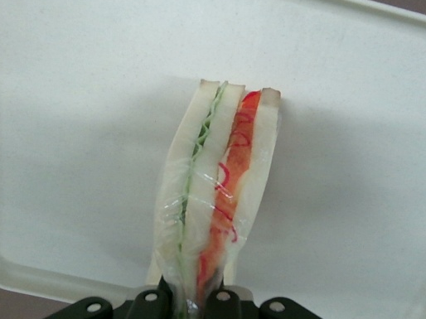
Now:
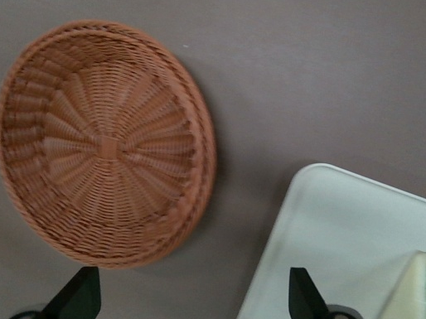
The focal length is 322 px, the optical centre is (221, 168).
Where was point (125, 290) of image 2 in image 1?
out of view
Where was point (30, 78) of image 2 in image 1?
out of view
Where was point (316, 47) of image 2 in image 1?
out of view
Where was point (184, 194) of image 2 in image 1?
out of view
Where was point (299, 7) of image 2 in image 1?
out of view
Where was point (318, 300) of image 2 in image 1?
on the gripper
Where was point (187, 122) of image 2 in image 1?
out of view
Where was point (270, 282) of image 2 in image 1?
[0, 178]
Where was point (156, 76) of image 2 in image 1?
out of view
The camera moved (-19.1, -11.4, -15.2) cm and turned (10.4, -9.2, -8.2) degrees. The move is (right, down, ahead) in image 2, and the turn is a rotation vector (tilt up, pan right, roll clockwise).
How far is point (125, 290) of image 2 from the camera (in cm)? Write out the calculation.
Match in image 1: out of view, so can't triangulate
Depth ≈ 46.5 cm
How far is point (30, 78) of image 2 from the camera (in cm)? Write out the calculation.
Match in image 1: out of view, so can't triangulate
Depth ≈ 39.4 cm
